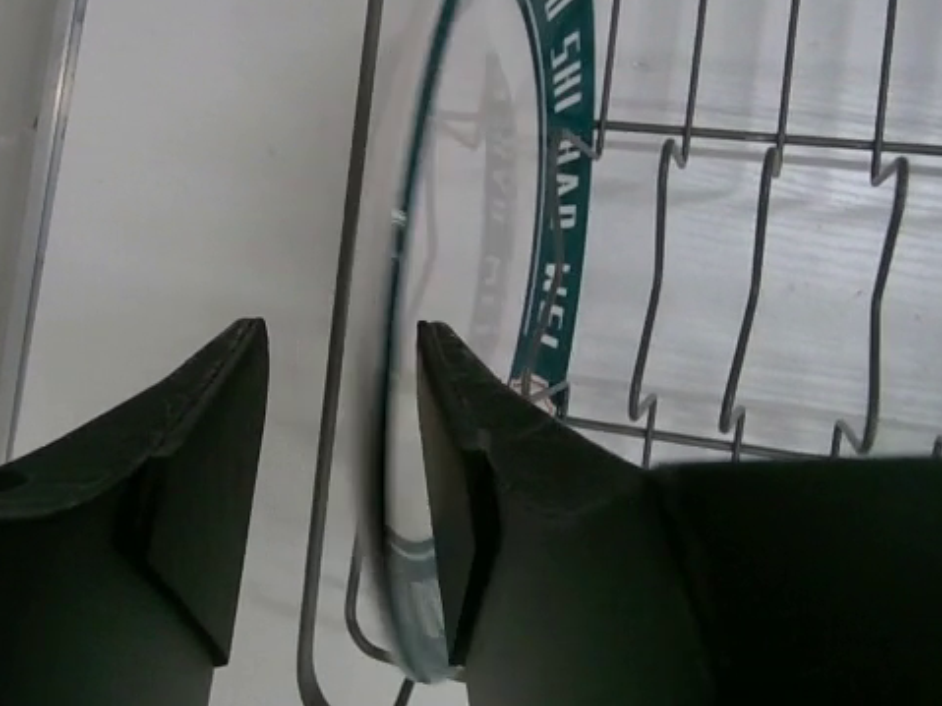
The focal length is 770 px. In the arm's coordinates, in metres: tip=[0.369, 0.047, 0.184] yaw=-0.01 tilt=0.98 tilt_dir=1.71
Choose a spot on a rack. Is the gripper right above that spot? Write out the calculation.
Rack: at (885, 158)
Going straight down, the gripper lands at: (445, 322)
Offset right in the picture: about 0.163 m
Offset up in the picture: about 0.058 m
Picture right, in the arm's axes = (cos(yaw), sin(yaw)) = (cos(-0.01), sin(-0.01)) = (1.000, -0.010)
Picture up, in the arm's axes = (-sin(yaw), cos(yaw)) = (0.010, 1.000)
Move = offset right * picture right + offset up * picture up = 0.163 * (1.000, -0.010) + 0.058 * (0.010, 1.000) = (0.164, 0.056) m
Goal = tip + move = (0.369, 0.047) + (0.164, 0.056) = (0.533, 0.103) m
Distance to move = sqrt(0.164^2 + 0.056^2) = 0.173 m
Lined up (within 0.02 m)? 0.173 >= 0.02, so no
